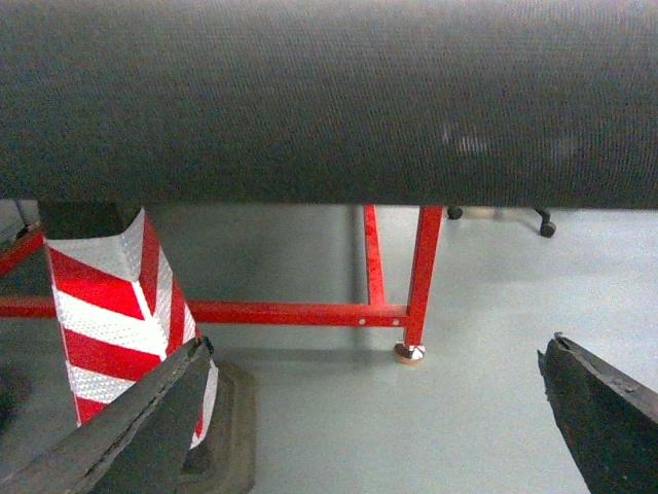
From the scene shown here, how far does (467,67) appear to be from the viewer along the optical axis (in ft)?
0.450

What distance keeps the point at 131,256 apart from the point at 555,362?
59.7cm

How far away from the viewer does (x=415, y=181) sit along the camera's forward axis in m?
0.157

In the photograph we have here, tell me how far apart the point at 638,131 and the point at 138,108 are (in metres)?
0.178

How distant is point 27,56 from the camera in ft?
0.457

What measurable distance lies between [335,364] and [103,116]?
998 millimetres

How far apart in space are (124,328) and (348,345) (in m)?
0.653

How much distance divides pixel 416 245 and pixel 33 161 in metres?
0.800

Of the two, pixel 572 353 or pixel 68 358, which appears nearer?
pixel 572 353

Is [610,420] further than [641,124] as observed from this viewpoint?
No

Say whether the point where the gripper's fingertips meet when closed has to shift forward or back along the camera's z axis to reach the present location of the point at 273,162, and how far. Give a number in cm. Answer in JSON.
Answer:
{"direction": "forward", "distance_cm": 5.1}

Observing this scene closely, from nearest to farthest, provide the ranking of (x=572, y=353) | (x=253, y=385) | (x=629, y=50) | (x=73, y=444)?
1. (x=73, y=444)
2. (x=572, y=353)
3. (x=629, y=50)
4. (x=253, y=385)

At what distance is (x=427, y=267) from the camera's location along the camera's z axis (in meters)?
0.913

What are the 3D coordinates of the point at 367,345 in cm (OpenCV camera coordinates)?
(9.1, 24.9, 114.7)

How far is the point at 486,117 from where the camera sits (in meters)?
0.143

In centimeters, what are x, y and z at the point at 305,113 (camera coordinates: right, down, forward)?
(-1.0, -5.0, 14.3)

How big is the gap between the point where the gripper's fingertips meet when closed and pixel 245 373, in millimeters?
984

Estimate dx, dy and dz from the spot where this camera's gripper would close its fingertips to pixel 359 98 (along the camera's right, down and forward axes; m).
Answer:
(-0.001, -0.077, 0.039)

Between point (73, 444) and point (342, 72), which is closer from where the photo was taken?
point (73, 444)

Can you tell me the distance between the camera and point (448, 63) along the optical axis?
0.136 meters

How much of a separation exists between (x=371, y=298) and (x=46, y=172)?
0.970m

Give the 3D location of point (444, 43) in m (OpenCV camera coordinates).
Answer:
(0.037, -0.071, 0.136)

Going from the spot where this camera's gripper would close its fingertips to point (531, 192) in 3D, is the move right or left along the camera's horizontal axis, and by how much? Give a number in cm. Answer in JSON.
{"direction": "right", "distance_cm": 6.8}

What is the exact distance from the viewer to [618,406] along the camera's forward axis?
0.248 feet

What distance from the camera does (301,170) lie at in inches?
6.07

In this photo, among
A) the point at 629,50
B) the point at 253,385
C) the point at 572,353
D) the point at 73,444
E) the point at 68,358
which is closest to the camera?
the point at 73,444

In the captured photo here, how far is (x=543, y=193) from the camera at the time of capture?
0.160 metres
